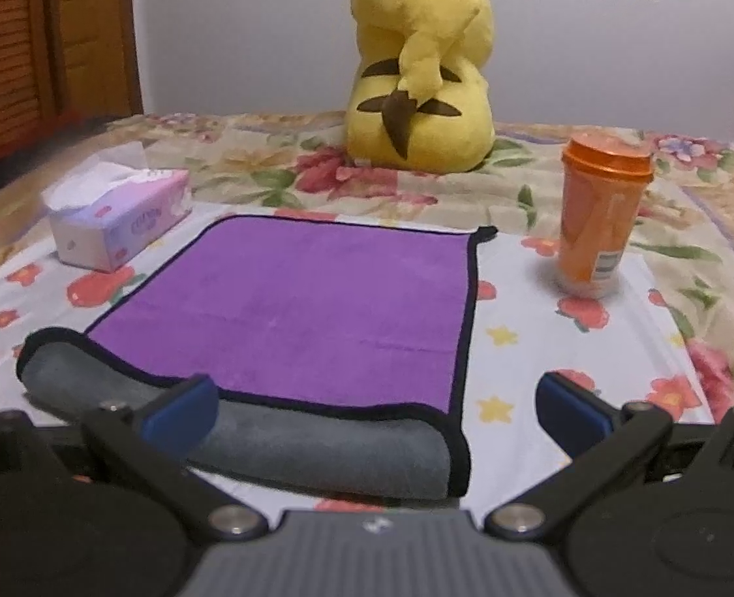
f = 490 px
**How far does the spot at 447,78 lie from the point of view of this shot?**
It's about 0.664 m away.

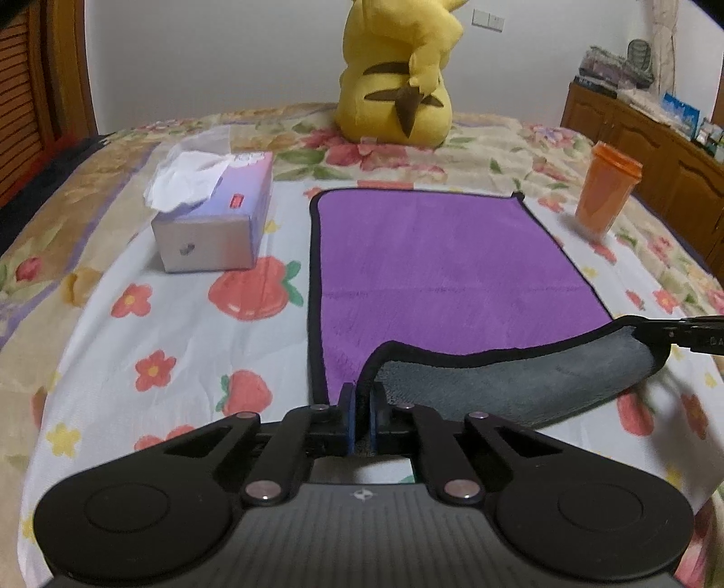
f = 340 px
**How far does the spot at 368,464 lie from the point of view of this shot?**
It's about 0.174 m away.

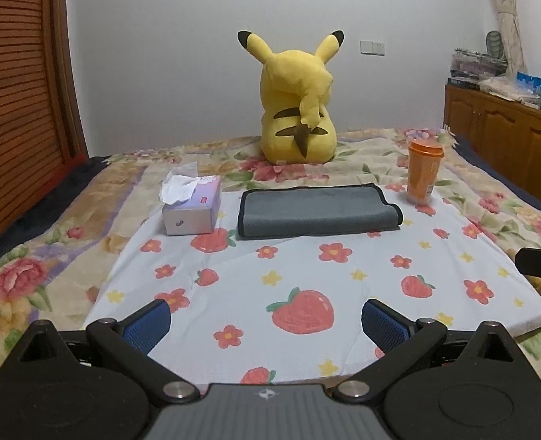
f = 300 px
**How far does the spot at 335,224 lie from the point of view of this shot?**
It's about 0.508 m away.

